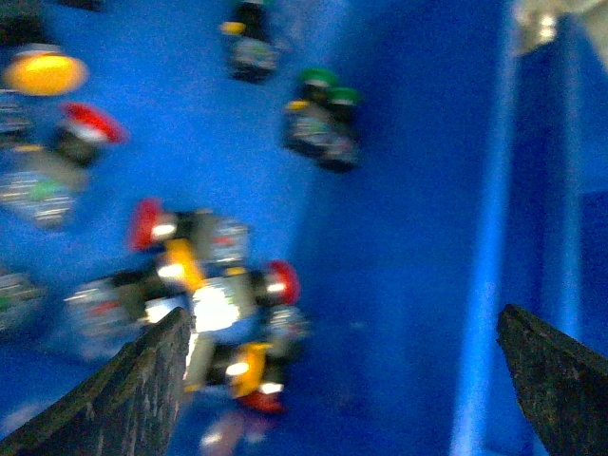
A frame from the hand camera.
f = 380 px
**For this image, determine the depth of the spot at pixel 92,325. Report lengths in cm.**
22.2 cm

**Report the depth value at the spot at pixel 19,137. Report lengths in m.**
0.221 m

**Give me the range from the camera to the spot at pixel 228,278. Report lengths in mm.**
272 mm

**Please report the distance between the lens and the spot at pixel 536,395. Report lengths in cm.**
8.3 cm

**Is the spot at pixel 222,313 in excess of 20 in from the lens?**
no

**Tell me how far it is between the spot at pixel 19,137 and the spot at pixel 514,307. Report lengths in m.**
0.265 m

